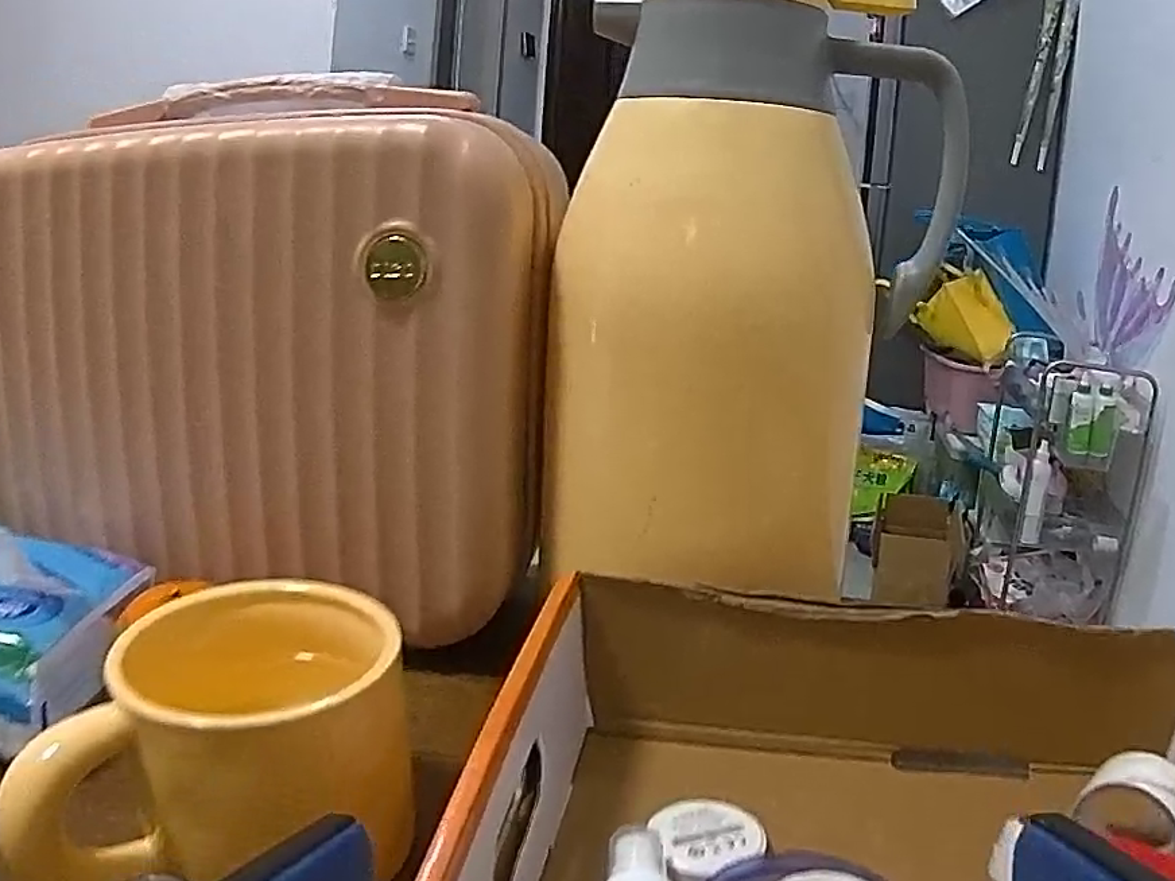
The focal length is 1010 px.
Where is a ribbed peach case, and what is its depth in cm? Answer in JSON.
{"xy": [178, 372], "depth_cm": 38.2}
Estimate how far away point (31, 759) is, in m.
0.235
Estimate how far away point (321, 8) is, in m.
2.184
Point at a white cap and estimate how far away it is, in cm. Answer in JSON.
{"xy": [635, 853], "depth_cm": 29.7}
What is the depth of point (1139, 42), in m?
1.959
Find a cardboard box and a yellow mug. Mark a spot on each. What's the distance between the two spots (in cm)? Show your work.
Cardboard box: at (919, 548), depth: about 209.7 cm
Yellow mug: at (239, 768), depth: about 25.5 cm
Gap across the image: about 60.9 cm
Depth gap = 209.7 - 25.5 = 184.2 cm
Straight-line distance = sqrt(gap across the image^2 + depth gap^2) = sqrt(60.9^2 + 184.2^2) = 194.0 cm
